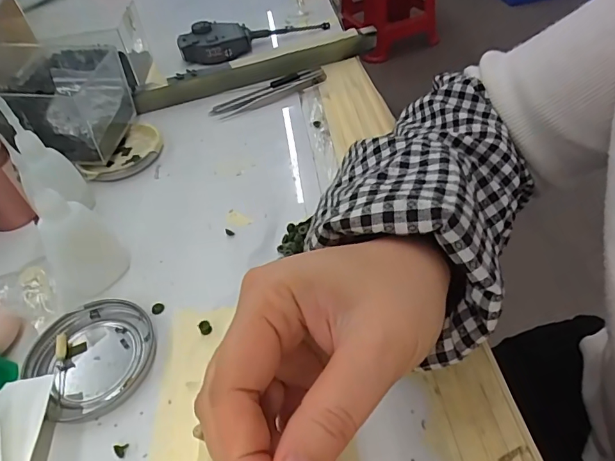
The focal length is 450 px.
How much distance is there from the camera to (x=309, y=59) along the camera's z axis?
1.663ft

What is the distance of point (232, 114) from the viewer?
0.471 m

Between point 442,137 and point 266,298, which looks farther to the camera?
point 442,137

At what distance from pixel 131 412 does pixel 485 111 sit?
0.293 meters

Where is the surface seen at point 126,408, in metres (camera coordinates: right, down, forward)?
(-0.105, 0.103, 0.262)

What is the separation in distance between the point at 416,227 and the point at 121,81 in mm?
377

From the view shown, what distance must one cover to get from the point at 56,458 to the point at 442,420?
0.209 m

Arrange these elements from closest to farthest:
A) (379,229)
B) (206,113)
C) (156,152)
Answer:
(379,229)
(156,152)
(206,113)

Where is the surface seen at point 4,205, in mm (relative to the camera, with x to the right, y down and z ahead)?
(-249, -20, 372)

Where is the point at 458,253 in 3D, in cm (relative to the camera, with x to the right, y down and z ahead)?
(6.1, 0.9, 18.3)

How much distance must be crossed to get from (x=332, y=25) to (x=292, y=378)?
1.689ft

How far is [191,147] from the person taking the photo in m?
0.432

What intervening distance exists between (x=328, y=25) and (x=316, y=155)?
265 mm

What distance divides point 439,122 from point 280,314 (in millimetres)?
211

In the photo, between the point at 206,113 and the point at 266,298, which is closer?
the point at 266,298

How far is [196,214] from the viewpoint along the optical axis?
365mm

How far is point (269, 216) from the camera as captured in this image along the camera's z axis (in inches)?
14.15

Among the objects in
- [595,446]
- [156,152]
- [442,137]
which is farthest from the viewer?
[156,152]

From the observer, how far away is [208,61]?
0.554 meters

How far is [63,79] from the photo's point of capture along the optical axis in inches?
17.62

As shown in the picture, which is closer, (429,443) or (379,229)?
(379,229)

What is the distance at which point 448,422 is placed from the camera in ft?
0.775

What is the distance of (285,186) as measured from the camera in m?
0.383
